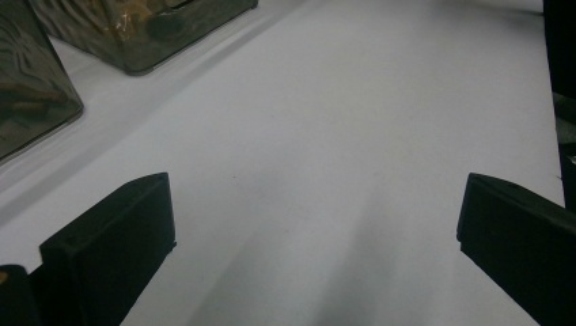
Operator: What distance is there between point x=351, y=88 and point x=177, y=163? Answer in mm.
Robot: 132mm
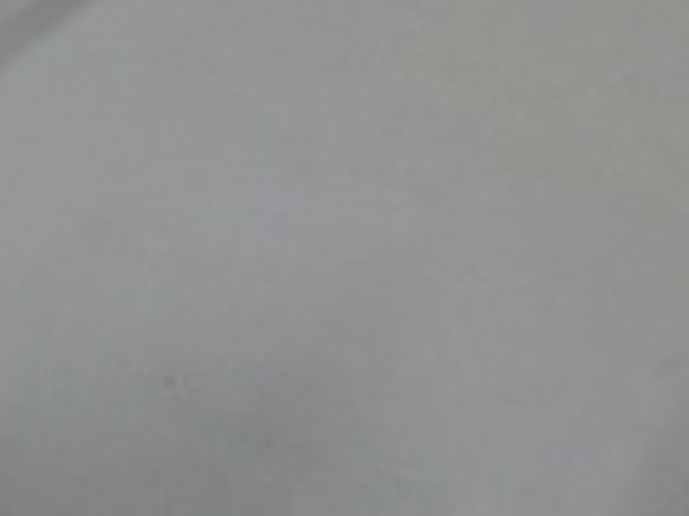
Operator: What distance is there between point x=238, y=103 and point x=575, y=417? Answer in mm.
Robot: 88mm
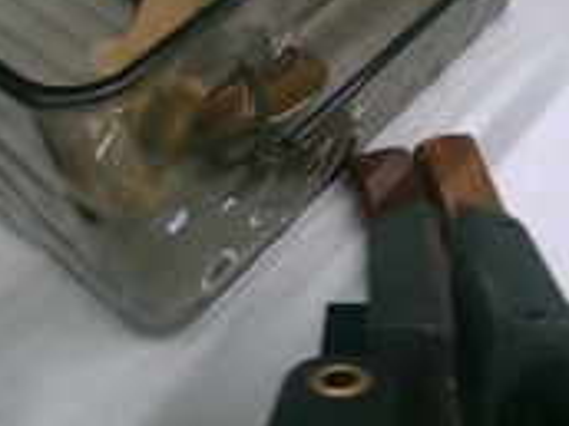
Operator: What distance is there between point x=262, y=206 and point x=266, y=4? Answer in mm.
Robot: 51mm
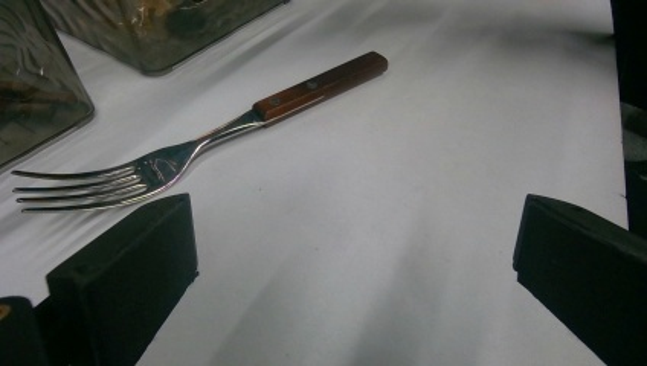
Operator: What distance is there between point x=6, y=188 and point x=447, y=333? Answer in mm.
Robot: 191mm
